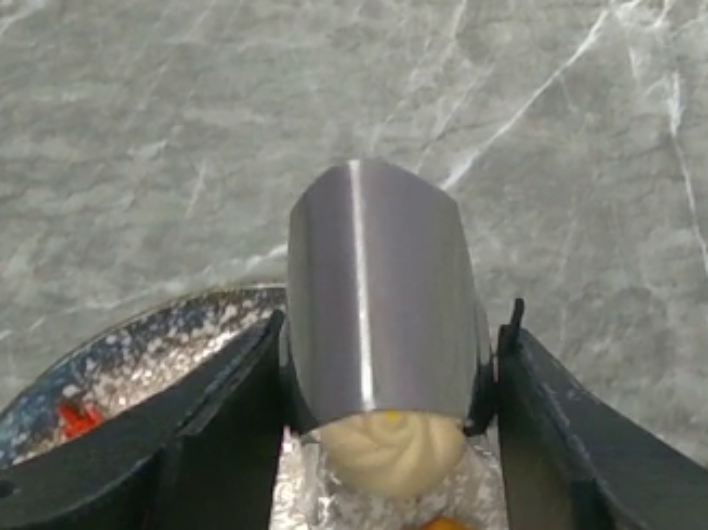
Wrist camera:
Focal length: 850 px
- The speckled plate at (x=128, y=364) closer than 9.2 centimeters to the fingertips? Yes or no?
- No
